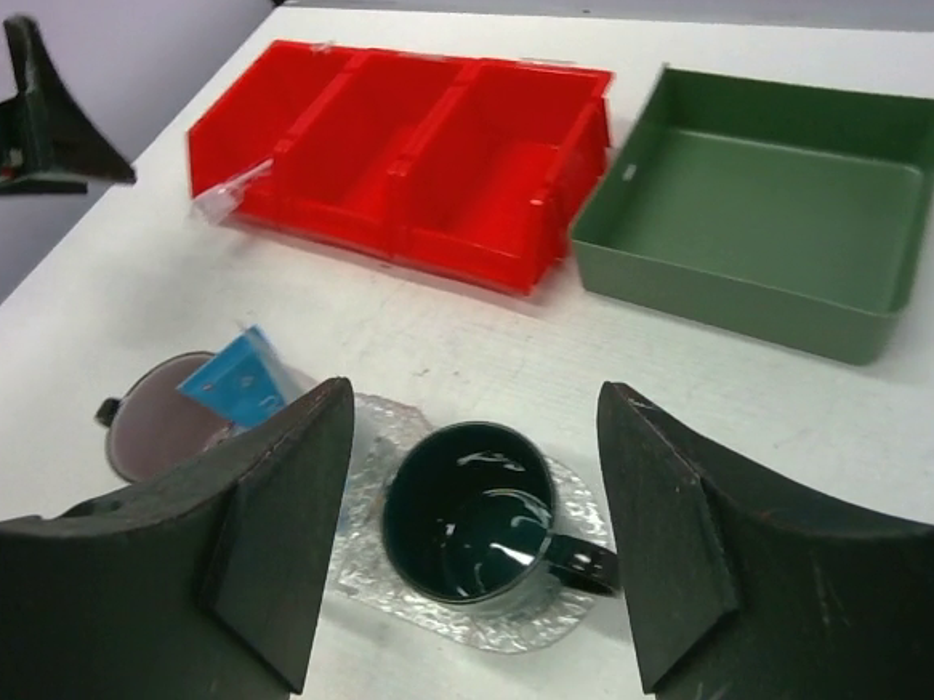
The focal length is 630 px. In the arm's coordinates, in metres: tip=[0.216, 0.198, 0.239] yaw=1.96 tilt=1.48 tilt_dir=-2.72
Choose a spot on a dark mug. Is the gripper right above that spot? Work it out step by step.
Dark mug: pixel (473, 540)
Going straight down, the gripper lands at: (577, 568)
Offset right in the image ≈ -0.068 m
Offset up in the image ≈ 0.033 m
Image right, in the arm's axes = (cos(yaw), sin(yaw)) = (cos(1.96), sin(1.96)) = (-0.379, 0.925)
Image up, in the arm's axes = (-sin(yaw), cos(yaw)) = (-0.925, -0.379)
Move = offset right × image right + offset up × image up = -0.068 × (-0.379, 0.925) + 0.033 × (-0.925, -0.379) = (-0.005, -0.075) m
Target = tip + move = (0.216, 0.198) + (-0.005, -0.075) = (0.211, 0.123) m
Length of the move = √((-0.005)² + (-0.075)²) = 0.075 m
Lined up (within 0.02 m)? 0.075 ≥ 0.02, so no
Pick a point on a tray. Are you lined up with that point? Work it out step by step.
Tray: pixel (761, 209)
Going straight down, the gripper lands at: (577, 568)
Offset right in the image ≈ 0.148 m
Offset up in the image ≈ 0.263 m
Image right, in the arm's axes = (cos(yaw), sin(yaw)) = (cos(1.96), sin(1.96)) = (-0.379, 0.925)
Image up, in the arm's axes = (-sin(yaw), cos(yaw)) = (-0.925, -0.379)
Move = offset right × image right + offset up × image up = 0.148 × (-0.379, 0.925) + 0.263 × (-0.925, -0.379) = (-0.299, 0.037) m
Target = tip + move = (0.216, 0.198) + (-0.299, 0.037) = (-0.083, 0.235) m
Length of the move = √((-0.299)² + 0.037²) = 0.301 m
Lined up (within 0.02 m)? 0.301 ≥ 0.02, so no
